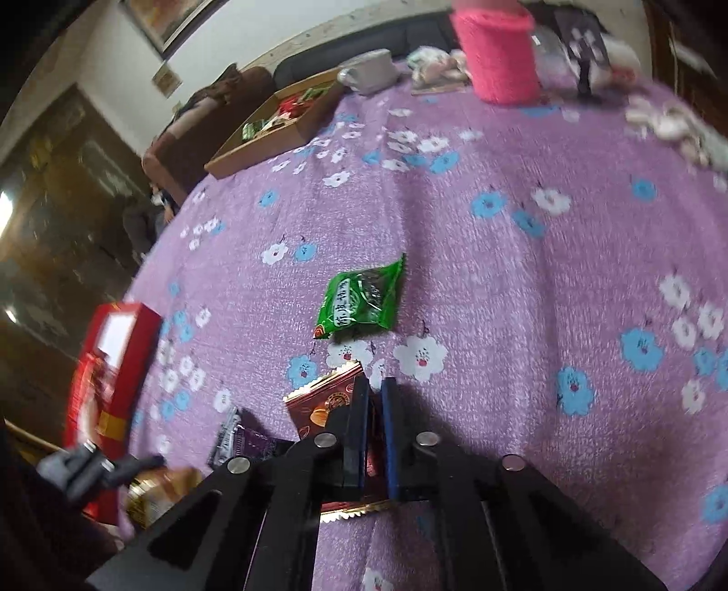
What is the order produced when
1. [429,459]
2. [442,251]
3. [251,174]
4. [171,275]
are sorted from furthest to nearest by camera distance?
[251,174], [171,275], [442,251], [429,459]

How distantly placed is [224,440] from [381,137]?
281mm

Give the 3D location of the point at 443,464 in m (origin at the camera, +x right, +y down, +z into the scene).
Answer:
(0.020, 0.043, 0.069)

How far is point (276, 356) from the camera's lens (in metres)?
0.165

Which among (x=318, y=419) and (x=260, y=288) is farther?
(x=260, y=288)

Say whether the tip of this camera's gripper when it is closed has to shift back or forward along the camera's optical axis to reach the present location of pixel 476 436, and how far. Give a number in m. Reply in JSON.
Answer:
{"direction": "back", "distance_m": 0.026}

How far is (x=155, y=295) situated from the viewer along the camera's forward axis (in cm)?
27.7

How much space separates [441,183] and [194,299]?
24.1 centimetres

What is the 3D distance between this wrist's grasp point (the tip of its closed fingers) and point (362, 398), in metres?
0.025

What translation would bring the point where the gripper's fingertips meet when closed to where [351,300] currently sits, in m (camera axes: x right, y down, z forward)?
(-0.011, -0.043, 0.012)

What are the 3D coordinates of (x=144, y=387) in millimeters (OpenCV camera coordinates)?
(-227, 74, 205)

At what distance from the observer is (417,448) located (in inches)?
3.02

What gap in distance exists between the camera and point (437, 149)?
197mm

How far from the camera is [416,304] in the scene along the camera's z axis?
5.54 inches

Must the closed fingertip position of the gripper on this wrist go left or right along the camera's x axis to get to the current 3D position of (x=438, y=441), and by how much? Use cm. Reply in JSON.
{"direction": "right", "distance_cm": 2.0}

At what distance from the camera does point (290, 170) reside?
0.909ft

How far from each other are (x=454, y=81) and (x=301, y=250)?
0.311 m

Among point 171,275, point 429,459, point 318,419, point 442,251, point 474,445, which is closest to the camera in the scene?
point 429,459

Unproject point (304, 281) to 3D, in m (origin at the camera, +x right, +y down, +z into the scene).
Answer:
(-0.045, -0.022, 0.186)

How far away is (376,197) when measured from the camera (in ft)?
0.640

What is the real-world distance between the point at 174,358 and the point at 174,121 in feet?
4.603

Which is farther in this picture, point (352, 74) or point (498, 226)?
point (352, 74)

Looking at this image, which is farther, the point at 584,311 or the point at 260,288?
the point at 260,288

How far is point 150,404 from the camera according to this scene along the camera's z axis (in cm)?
19.0

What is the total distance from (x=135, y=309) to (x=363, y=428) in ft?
0.935

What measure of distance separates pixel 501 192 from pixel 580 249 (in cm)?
6.2

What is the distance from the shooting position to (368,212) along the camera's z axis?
191mm
